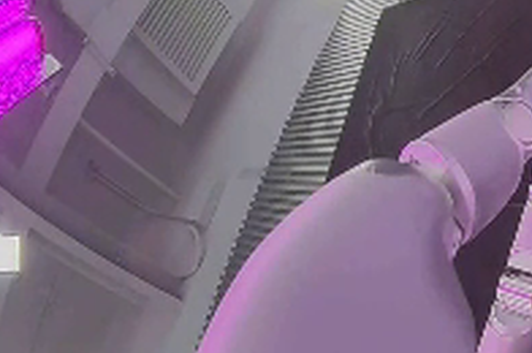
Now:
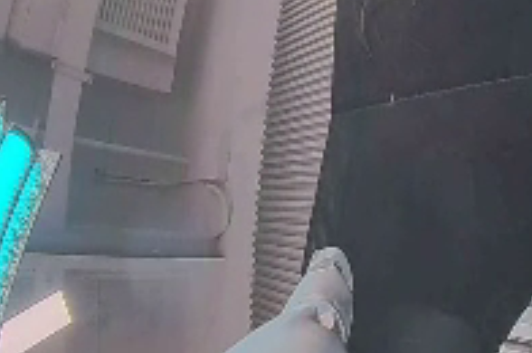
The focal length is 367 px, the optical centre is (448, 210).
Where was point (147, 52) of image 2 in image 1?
[172, 80]
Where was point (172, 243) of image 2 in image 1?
[140, 265]
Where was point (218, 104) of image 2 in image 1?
[221, 159]
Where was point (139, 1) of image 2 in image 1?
[179, 30]
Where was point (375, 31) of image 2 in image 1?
[379, 134]
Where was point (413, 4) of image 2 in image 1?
[419, 118]
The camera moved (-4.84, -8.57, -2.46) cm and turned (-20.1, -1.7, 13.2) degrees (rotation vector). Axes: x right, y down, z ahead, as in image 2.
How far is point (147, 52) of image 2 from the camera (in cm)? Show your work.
Same point in image 1: (172, 80)
Lens distortion: too large to triangulate
Depth ≈ 132.0 cm
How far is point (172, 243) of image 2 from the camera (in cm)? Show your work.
Same point in image 1: (140, 265)
Lens distortion: too large to triangulate
Depth ≈ 143.7 cm
